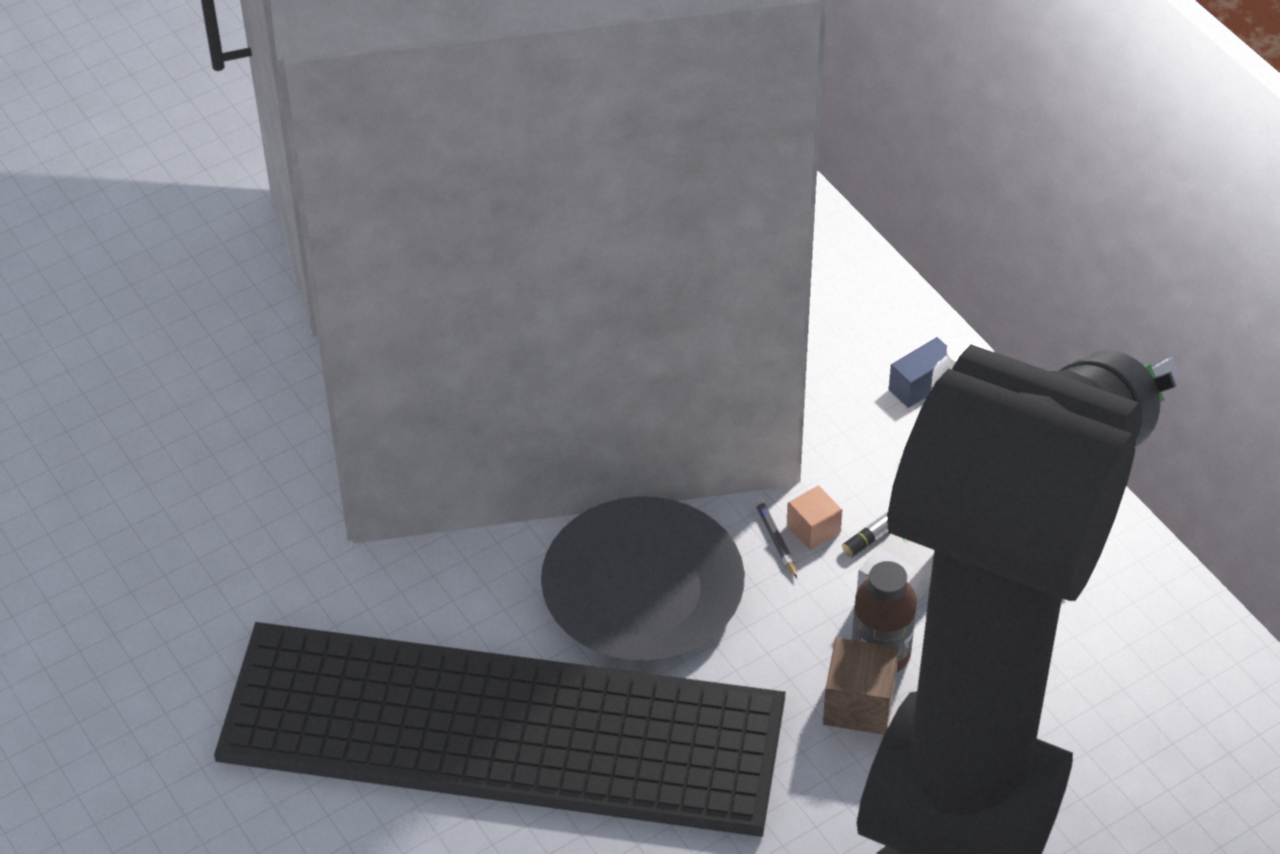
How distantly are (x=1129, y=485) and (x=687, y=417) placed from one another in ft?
2.64

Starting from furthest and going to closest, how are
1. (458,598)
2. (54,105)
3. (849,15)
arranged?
(849,15), (54,105), (458,598)

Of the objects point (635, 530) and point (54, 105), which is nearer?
point (635, 530)

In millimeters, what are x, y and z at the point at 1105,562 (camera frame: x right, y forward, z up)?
(385, 2348, -112)

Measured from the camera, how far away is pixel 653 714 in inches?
88.03

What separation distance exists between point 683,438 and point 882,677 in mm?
268

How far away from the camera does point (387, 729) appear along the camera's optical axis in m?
2.23

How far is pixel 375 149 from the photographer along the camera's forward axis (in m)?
2.03

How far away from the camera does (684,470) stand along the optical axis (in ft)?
7.76

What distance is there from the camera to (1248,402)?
269.2cm

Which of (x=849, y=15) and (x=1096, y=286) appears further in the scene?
(x=849, y=15)

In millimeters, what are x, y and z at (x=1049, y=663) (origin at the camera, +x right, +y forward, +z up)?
(265, 1838, -153)

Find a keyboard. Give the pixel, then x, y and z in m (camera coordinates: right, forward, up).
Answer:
(505, 728), at (-0.106, 2.229, -0.237)

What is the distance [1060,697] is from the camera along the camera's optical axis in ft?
7.42

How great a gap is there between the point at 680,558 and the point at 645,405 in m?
0.14

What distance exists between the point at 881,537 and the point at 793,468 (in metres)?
0.09

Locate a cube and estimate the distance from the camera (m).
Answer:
(860,686), 2.210 m

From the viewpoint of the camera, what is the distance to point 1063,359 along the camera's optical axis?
296.3 cm

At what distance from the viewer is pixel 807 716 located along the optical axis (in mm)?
2254
